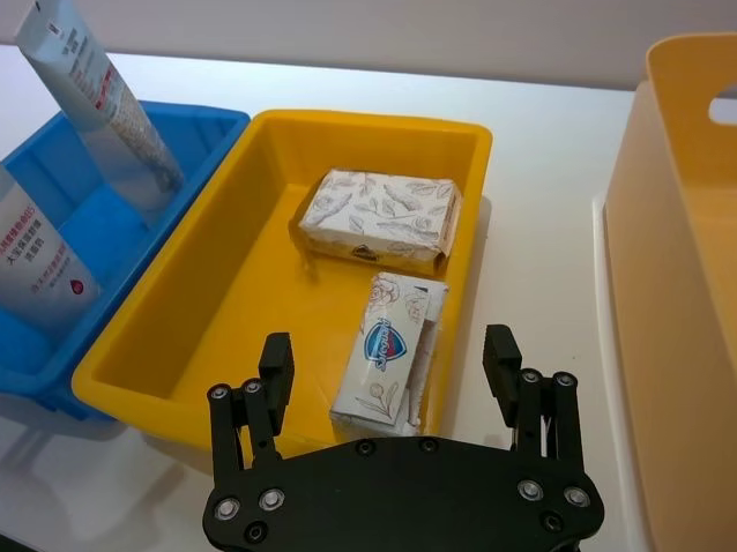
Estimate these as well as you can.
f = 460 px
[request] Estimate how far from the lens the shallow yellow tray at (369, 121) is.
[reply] ~32.3 cm
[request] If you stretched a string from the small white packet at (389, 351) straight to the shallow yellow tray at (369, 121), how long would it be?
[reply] ~20.8 cm
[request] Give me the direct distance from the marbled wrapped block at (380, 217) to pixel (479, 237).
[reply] ~8.4 cm
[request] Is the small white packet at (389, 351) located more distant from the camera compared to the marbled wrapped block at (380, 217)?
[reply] no
